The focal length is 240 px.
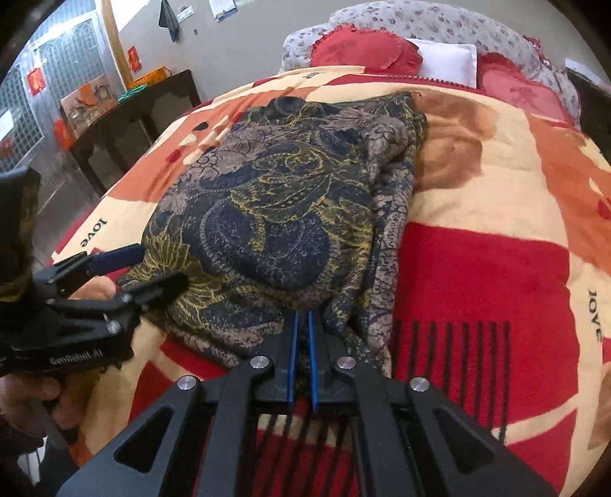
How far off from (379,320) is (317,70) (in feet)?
1.684

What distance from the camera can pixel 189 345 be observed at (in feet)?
0.401

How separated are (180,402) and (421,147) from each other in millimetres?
243

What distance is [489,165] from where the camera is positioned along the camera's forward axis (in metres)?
0.155

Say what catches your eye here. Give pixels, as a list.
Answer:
- dark wooden table [126, 111]
- white pillow [447, 61]

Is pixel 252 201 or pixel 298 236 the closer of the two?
pixel 298 236

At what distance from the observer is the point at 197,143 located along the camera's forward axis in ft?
1.008

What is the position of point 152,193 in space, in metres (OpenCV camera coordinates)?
(-0.205, -0.083, 0.256)

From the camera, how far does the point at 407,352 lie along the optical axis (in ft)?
0.318

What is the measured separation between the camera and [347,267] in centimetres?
10.9

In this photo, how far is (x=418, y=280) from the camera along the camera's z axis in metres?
0.119

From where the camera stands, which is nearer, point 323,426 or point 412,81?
point 323,426

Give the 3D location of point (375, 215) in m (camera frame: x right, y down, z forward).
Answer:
(0.037, -0.022, 0.122)

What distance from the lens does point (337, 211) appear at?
0.396 feet

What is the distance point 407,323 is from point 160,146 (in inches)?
18.91

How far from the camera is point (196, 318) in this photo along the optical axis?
12.0 cm

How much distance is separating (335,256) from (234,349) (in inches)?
2.68

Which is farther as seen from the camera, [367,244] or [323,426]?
[367,244]
